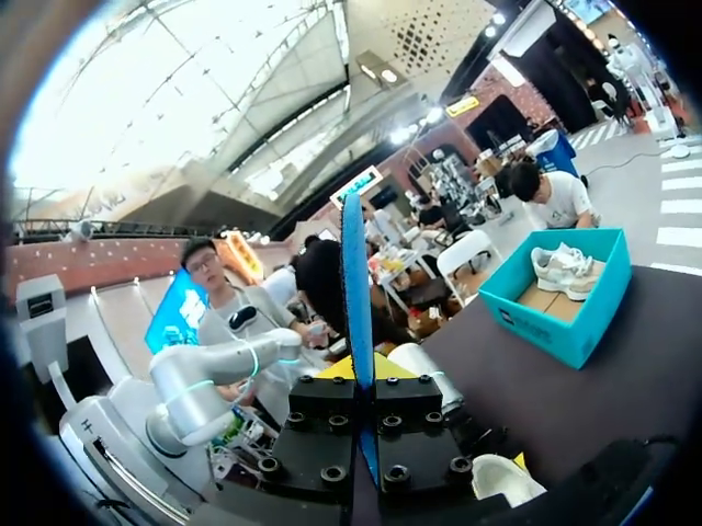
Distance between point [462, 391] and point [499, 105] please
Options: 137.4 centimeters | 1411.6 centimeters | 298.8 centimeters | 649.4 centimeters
649.4 centimeters
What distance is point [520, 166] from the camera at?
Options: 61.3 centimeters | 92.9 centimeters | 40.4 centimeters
92.9 centimeters
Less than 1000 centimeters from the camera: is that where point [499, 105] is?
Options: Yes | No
Yes
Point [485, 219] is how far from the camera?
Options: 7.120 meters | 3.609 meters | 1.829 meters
3.609 meters
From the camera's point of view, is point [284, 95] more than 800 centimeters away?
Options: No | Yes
No
